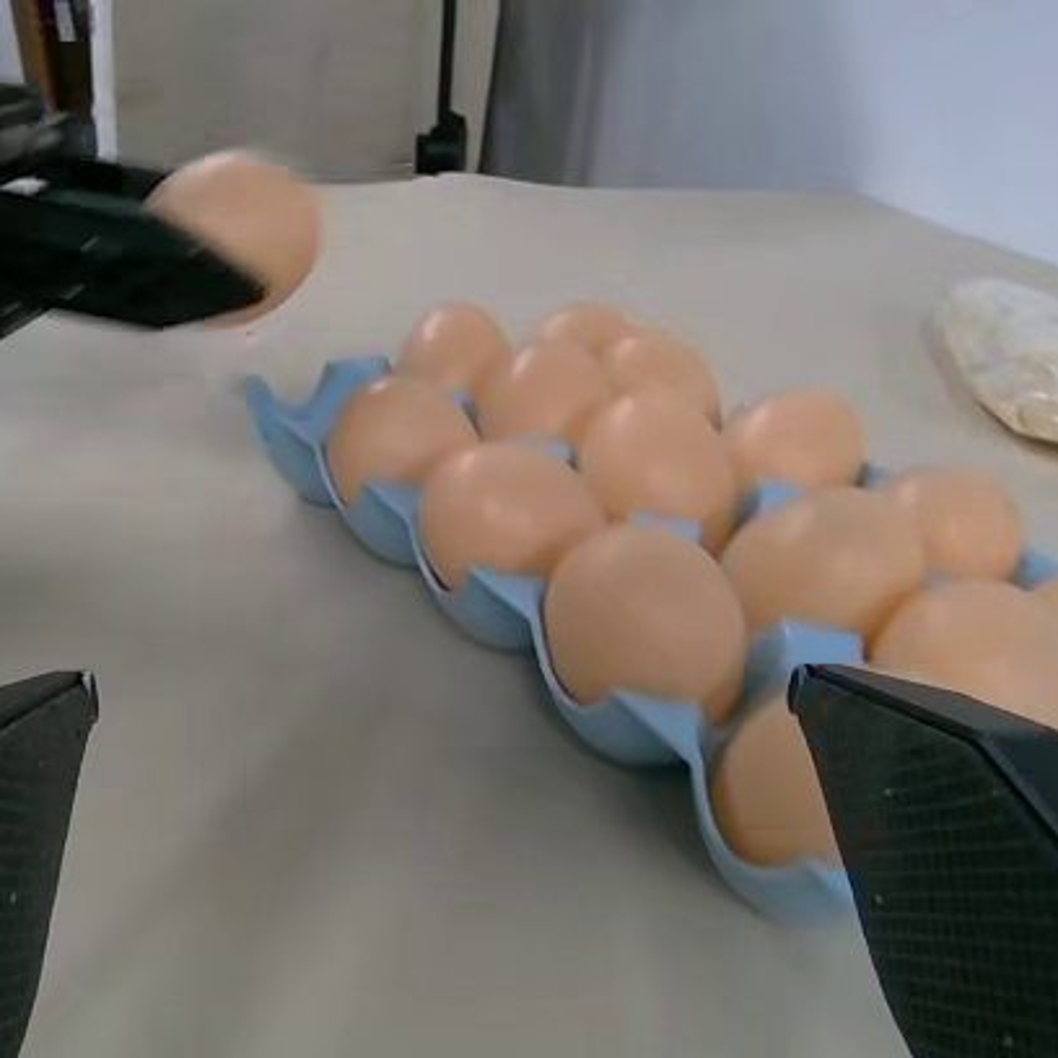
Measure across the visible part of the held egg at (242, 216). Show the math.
Actual span ≈ 3.8 cm
Endpoints: (212, 155), (283, 299)
Apparent span = √((283 − 212)² + (299 − 155)²) = 161 px
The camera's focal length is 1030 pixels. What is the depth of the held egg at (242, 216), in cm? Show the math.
Depth = focal length × actual span ÷ apparent span = 1030 × 3.8 ÷ 161 = 24.3 cm
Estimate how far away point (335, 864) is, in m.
0.207
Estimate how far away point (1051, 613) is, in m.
0.213
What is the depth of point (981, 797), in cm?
7.3
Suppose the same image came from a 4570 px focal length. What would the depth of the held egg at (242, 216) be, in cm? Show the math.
Depth = focal length × actual span ÷ apparent span = 4570 × 3.8 ÷ 161 = 107.9 cm
